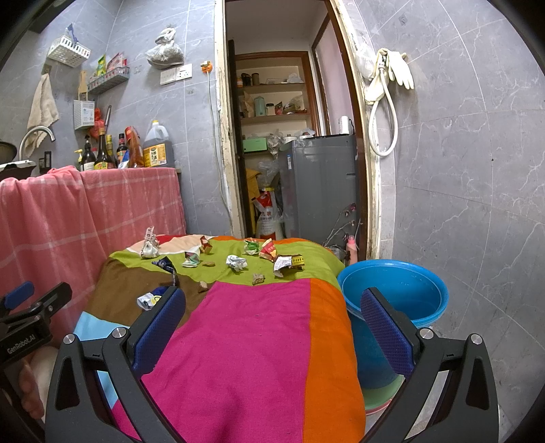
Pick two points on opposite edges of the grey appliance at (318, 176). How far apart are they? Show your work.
Real span ≈ 69.5 cm
Edges: (315, 137), (324, 241)
Span in pixels = sqrt((324 - 315)^2 + (241 - 137)^2) = 104 px
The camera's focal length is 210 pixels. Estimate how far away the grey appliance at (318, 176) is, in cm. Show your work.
Distance = focal length * real span / span in pixels = 210 * 69.5 / 104 = 140.3 cm
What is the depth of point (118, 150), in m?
0.77
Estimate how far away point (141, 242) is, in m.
0.48
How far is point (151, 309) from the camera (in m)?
0.08
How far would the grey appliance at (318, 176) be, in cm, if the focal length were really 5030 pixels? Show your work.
Distance = focal length * real span / span in pixels = 5030 * 69.5 / 104 = 3361.4 cm
